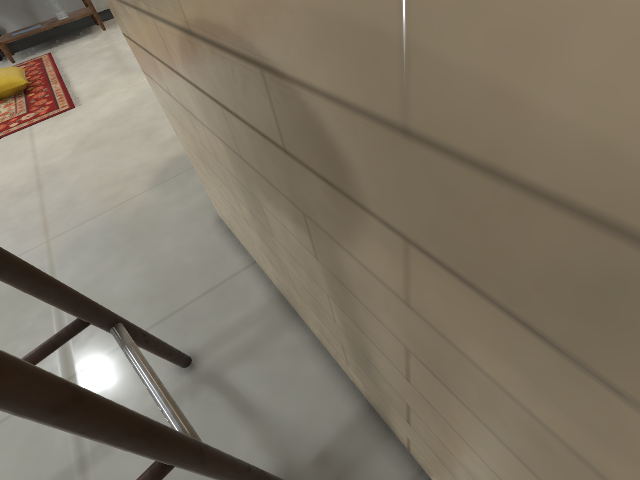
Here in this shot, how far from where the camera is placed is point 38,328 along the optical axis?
0.938 meters

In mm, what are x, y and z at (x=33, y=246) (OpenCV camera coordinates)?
(-957, 22, 1192)

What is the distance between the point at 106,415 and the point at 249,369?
46.5 centimetres

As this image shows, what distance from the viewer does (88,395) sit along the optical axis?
29.6 centimetres

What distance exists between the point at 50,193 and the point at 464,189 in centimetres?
170.0

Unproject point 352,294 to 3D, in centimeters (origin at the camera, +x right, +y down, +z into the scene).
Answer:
(3.5, 5.8, 38.3)

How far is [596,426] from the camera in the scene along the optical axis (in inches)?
6.63

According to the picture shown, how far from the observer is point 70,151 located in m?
1.647

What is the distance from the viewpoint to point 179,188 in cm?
127.0

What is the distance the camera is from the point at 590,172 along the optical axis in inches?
4.26

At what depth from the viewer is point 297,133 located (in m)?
0.275

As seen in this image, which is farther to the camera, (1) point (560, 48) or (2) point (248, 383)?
(2) point (248, 383)

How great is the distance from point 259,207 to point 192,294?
0.486 metres

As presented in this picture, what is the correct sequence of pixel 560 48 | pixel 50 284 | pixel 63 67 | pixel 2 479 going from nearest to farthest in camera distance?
pixel 560 48, pixel 50 284, pixel 2 479, pixel 63 67

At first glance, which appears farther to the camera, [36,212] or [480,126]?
[36,212]

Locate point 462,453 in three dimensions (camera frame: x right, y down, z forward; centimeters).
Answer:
(14.5, 21.7, 36.2)

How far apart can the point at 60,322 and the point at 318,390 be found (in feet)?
2.382

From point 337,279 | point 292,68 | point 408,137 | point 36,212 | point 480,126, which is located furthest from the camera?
point 36,212

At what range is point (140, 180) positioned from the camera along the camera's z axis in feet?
4.452

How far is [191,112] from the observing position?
0.585 meters

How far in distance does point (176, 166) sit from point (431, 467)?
1277 mm

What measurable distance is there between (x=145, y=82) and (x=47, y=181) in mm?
933

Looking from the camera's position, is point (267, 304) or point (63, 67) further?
point (63, 67)
